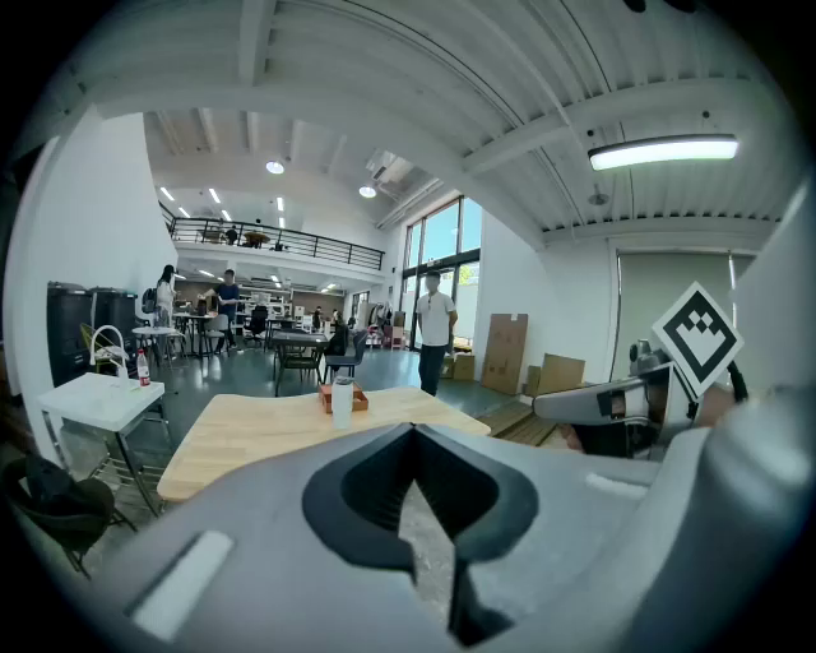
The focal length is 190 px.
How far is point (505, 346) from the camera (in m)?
2.838
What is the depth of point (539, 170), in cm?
133.9
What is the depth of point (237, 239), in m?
4.553
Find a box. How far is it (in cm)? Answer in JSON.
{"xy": [508, 329], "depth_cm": 284.1}
